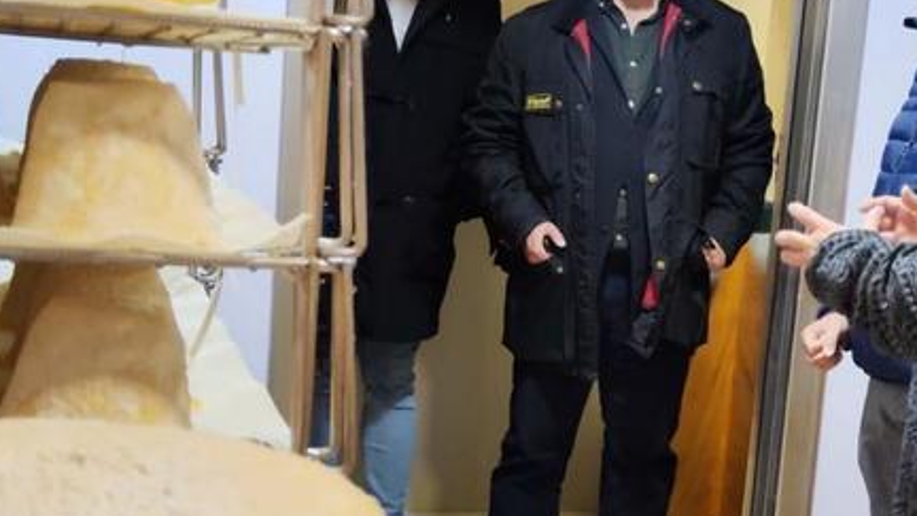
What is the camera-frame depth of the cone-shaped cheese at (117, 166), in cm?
121.0
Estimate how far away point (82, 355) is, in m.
1.248
